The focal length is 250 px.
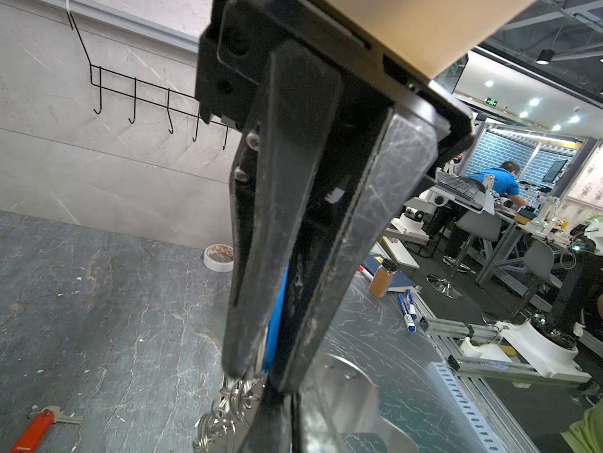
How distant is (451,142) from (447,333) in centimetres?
77.2

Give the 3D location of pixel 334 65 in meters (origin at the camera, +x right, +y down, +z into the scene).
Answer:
(0.009, -0.040, 0.066)

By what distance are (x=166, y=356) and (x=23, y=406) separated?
0.17m

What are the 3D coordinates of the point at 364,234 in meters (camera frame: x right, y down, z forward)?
(0.017, 0.002, 0.068)

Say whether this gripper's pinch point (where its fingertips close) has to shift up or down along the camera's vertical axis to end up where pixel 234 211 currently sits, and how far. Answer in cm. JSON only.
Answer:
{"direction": "up", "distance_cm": 5.2}

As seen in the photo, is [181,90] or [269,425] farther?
[181,90]

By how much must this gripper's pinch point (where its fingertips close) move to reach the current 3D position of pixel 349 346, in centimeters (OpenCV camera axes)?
(11.1, 20.2, 48.4)

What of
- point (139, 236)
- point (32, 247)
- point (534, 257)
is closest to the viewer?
point (32, 247)

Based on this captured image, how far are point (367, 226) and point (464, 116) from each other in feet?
0.20

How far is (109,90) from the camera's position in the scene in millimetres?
583

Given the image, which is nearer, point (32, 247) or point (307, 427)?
point (307, 427)

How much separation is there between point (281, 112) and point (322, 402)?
7.4 centimetres

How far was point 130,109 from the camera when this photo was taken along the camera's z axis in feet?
1.99

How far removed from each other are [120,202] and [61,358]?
1.421 feet

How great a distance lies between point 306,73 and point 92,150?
0.81 m

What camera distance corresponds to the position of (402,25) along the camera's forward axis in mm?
73

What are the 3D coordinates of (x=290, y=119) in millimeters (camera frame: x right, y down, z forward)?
(-3, -25, 63)

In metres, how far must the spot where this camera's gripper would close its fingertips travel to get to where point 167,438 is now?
0.38

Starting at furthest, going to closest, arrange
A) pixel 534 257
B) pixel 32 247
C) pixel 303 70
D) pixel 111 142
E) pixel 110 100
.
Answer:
pixel 534 257 > pixel 111 142 > pixel 110 100 > pixel 32 247 > pixel 303 70

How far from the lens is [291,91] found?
6.2 centimetres

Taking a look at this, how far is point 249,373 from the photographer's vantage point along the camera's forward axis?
0.06m

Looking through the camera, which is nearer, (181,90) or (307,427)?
(307,427)

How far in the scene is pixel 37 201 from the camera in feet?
2.18

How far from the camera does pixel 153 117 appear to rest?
0.62 m

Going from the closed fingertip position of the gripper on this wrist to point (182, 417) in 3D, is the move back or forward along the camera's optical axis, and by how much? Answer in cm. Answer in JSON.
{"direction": "forward", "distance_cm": 27.5}

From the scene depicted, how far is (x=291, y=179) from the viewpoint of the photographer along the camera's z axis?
6.3cm

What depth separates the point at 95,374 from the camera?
0.38 meters
